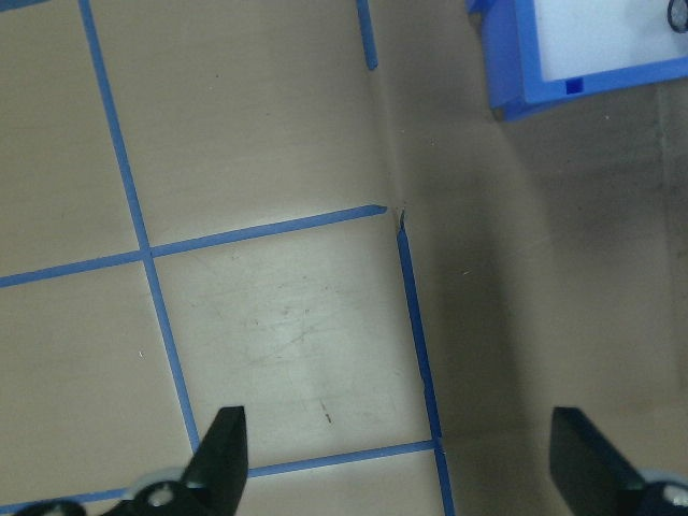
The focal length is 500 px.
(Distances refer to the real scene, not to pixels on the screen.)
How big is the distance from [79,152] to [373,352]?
332 millimetres

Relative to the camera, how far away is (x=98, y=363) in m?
0.493

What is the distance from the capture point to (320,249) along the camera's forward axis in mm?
463

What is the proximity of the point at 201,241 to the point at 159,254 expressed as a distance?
43 millimetres

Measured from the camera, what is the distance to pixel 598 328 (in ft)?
1.509

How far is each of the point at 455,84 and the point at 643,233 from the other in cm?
21.5

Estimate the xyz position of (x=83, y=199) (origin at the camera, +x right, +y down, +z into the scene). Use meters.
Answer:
(-0.249, -0.056, 0.467)

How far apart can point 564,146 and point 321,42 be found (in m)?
0.231

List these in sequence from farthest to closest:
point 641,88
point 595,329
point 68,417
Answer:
1. point 68,417
2. point 595,329
3. point 641,88

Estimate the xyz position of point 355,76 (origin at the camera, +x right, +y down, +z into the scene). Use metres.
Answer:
(0.006, -0.160, 0.437)

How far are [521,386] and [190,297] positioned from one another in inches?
12.88

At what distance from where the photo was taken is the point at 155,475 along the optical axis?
50.8cm

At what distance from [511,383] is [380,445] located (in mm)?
141

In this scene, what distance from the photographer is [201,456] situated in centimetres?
11.6

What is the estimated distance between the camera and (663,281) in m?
0.450

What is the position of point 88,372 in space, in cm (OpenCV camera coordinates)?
(-25.9, 11.3, 49.5)

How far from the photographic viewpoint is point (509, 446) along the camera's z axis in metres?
0.483

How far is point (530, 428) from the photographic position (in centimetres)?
47.9

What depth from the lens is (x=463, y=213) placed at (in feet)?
1.477

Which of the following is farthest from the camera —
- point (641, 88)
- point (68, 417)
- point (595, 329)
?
point (68, 417)

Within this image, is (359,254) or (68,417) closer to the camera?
(359,254)
